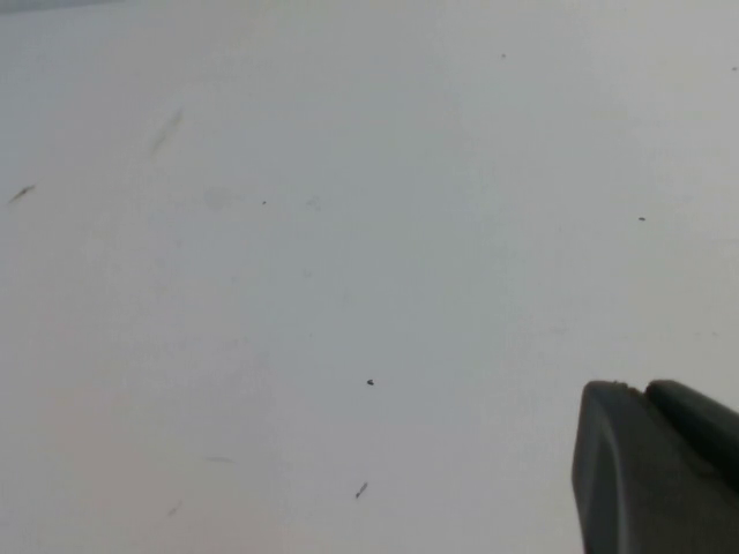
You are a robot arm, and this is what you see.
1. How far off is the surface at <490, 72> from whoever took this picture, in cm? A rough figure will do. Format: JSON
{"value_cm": 40}
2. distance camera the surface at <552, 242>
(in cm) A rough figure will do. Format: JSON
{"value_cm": 30}
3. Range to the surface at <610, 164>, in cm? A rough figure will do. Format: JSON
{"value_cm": 34}
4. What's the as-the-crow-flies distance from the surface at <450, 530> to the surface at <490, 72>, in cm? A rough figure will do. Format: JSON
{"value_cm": 28}
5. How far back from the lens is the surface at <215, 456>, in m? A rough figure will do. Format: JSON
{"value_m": 0.25}
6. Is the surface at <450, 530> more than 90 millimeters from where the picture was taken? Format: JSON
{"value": true}
